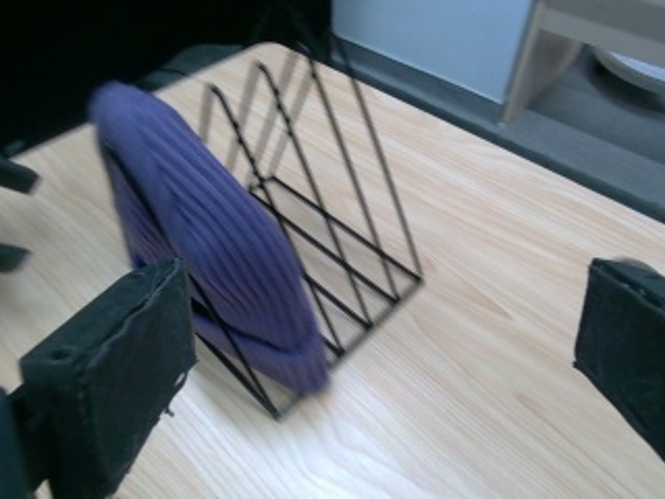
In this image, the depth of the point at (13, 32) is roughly 119 centimetres.
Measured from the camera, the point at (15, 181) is 39 centimetres away.
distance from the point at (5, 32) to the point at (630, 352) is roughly 153 centimetres
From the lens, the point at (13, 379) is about 32 centimetres away.
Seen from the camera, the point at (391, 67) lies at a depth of 163 centimetres.
